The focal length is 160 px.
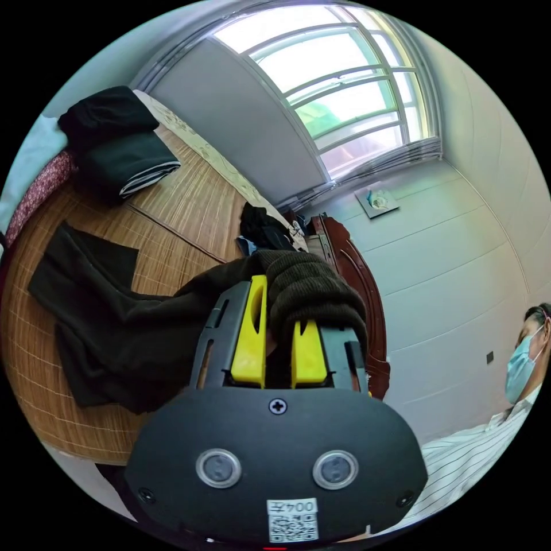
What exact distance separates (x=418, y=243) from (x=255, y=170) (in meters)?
2.382

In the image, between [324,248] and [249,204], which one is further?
[324,248]

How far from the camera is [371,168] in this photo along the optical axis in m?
1.946

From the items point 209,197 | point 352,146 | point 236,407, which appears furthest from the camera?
point 352,146

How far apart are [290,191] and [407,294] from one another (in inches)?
88.58

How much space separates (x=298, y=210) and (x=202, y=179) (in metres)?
2.081

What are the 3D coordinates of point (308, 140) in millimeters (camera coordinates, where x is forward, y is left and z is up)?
(1642, -394, 1859)

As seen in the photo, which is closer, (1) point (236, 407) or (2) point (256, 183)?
(1) point (236, 407)

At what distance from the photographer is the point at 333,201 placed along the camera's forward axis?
2.535 meters

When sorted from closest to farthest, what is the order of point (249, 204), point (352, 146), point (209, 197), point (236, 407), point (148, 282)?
point (236, 407), point (148, 282), point (209, 197), point (249, 204), point (352, 146)

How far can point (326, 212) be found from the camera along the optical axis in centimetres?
254.1

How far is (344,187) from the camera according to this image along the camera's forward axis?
2334 mm

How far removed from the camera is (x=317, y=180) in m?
2.259

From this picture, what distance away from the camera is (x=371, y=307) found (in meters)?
1.632

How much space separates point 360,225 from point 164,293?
95.56 inches

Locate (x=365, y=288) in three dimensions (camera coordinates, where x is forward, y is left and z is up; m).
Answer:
(1.739, -1.018, -0.089)

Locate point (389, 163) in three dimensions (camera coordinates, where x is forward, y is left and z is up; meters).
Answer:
(1.839, -1.809, 1.912)

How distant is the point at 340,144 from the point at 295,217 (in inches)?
52.78

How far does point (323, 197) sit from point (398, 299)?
202.6 cm

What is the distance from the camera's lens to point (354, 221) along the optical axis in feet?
7.154

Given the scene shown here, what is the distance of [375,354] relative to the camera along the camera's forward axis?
1.428m

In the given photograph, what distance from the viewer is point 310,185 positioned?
2325mm
